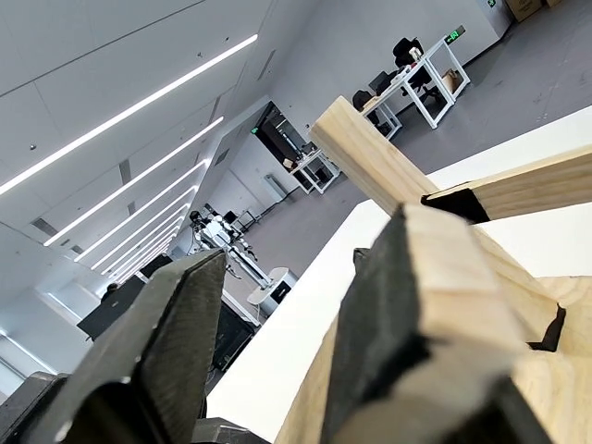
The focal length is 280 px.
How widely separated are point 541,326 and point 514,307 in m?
0.023

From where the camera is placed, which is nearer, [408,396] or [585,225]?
[408,396]

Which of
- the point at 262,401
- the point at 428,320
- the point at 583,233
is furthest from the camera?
the point at 262,401

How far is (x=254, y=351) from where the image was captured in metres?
0.576

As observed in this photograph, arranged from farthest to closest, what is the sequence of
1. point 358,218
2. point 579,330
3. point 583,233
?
point 358,218 > point 583,233 > point 579,330

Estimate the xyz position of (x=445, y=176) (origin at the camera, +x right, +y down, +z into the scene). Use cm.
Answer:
(28.9, -12.2, 53.2)

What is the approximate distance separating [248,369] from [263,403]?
0.128 metres

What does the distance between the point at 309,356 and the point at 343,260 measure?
22.6cm

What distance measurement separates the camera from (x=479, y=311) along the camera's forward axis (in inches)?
1.24

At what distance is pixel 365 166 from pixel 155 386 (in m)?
0.169

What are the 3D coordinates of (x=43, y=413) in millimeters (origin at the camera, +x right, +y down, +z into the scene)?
(-97, 67, 107)

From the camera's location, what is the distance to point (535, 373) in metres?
0.176

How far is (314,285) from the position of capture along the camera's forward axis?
1.976 feet

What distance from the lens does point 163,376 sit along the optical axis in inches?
2.39

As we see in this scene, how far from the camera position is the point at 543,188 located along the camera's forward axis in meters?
0.134

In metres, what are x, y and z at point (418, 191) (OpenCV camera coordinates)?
(0.085, -0.033, 0.190)

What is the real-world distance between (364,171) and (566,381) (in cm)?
17.1

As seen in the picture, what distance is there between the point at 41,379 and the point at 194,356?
0.087m

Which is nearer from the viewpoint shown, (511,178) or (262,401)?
(511,178)

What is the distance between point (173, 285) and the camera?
0.070 metres

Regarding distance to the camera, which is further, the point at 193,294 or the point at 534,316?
the point at 534,316

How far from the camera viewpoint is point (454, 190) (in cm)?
16.8

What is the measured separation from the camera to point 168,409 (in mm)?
62
